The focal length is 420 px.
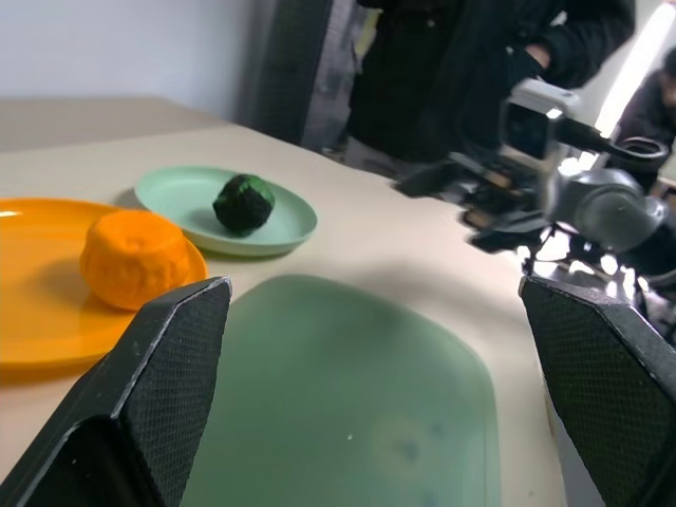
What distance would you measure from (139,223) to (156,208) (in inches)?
4.93

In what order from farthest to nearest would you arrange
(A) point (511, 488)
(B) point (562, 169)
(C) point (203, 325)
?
(B) point (562, 169) > (A) point (511, 488) > (C) point (203, 325)

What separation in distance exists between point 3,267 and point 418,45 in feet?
2.814

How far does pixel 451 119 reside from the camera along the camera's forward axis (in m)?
0.900

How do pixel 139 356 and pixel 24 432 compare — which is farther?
pixel 24 432

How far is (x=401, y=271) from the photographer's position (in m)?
0.468

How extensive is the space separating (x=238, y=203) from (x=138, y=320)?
345mm

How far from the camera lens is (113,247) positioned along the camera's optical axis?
0.259 metres

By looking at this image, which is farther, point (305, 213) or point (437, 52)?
point (437, 52)

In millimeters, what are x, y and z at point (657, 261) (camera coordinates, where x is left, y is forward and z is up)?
(-279, 362, -6)

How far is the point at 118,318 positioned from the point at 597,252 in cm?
40.4

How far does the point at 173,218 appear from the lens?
0.407 meters

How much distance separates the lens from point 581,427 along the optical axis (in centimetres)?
7.7

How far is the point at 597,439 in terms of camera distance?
7.3 centimetres

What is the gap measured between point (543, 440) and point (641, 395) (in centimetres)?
27.5

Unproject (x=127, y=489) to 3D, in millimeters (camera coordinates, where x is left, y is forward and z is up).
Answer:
(30, 59, -34)

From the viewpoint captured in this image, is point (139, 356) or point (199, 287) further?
point (199, 287)

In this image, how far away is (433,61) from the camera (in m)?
0.881

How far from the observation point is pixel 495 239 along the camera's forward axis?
1.135 feet

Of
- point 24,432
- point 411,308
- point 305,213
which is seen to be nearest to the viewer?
point 24,432

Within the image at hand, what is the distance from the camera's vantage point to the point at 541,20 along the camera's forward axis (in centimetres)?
86.5

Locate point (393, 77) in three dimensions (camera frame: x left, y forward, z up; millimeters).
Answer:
(-119, 919, 393)

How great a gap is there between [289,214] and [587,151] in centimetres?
30.8
